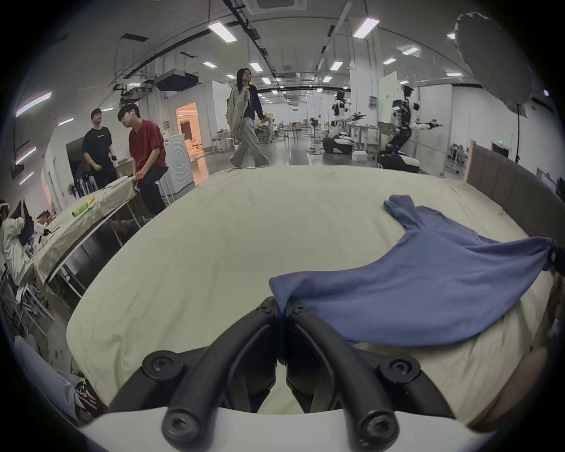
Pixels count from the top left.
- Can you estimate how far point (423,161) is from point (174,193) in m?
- Roughly 4.44 m.
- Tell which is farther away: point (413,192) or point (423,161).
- Point (423,161).
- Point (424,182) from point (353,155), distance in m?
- Roughly 2.70 m.
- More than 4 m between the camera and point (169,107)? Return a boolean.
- True
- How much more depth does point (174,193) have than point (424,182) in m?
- Roughly 1.38 m.
